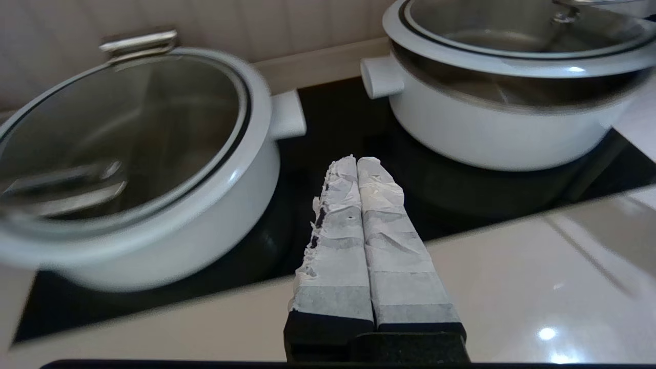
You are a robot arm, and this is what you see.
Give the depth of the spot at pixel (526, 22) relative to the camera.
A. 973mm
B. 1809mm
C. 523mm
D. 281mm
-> C.
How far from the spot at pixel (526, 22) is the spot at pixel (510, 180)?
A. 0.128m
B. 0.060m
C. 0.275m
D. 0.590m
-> C.
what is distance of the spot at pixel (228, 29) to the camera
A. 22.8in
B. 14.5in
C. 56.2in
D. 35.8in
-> A.
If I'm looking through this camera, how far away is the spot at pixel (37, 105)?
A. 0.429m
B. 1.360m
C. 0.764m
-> A.
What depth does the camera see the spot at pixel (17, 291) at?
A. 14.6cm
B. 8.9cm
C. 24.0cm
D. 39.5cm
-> D.
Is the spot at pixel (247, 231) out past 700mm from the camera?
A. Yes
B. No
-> B.
